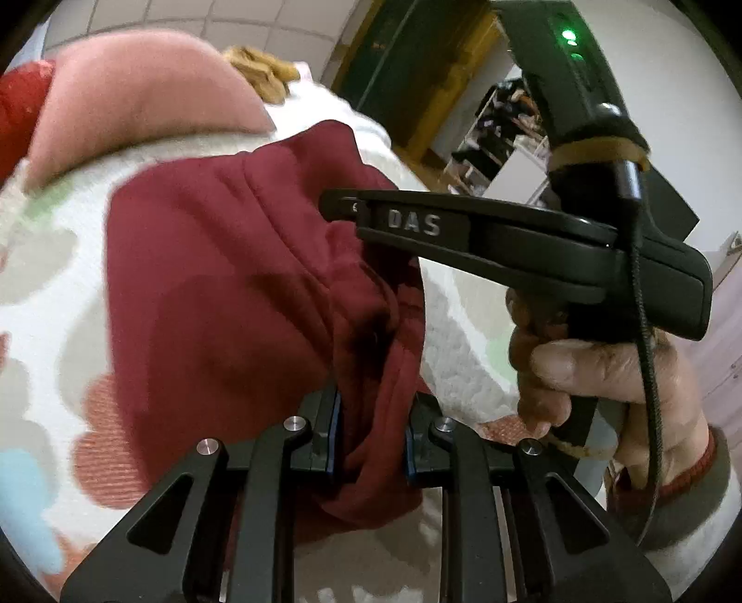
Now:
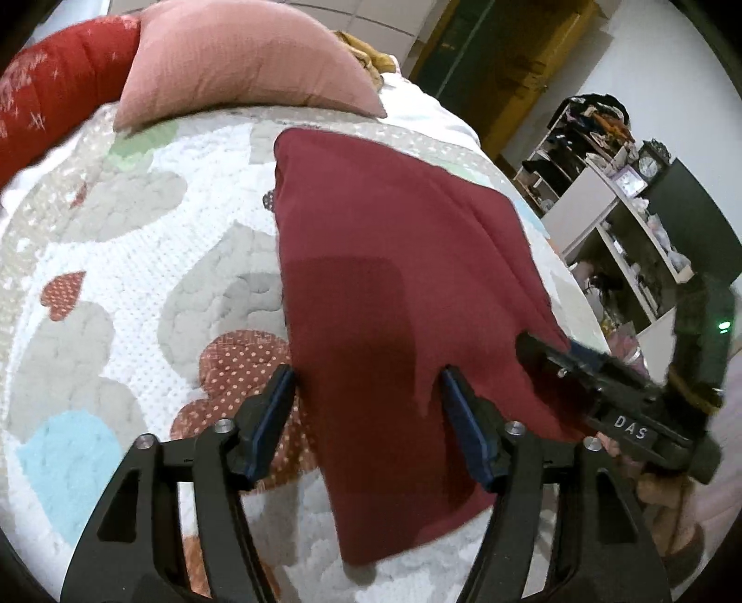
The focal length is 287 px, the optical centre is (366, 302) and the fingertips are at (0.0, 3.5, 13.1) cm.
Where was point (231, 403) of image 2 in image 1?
[112, 434]
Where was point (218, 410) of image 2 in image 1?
[103, 440]
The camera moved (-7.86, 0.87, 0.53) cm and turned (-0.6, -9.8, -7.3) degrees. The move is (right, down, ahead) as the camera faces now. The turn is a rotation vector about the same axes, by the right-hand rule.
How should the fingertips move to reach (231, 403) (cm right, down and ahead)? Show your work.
In image 1: (112, 434)
Lens distortion: too large to triangulate
Depth ≈ 11.7 cm
Right of the camera ≈ -6.3 cm
Down from the camera ≈ 4.7 cm
From the fingertips = (right, down, depth) − fingertips = (-6.3, 4.7, 11.7) − (0.0, 3.5, 13.1) = (-6.3, 1.2, -1.4) cm
Would closing now pinch that exact spot? no
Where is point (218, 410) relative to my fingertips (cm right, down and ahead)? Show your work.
In image 1: (103, 440)
Lens distortion: too large to triangulate
Depth ≈ 11.2 cm
Right of the camera ≈ -6.8 cm
Down from the camera ≈ 4.9 cm
From the fingertips = (right, down, depth) − fingertips = (-6.8, 4.9, 11.2) − (0.0, 3.5, 13.1) = (-6.8, 1.4, -1.9) cm
Would closing now pinch that exact spot? no
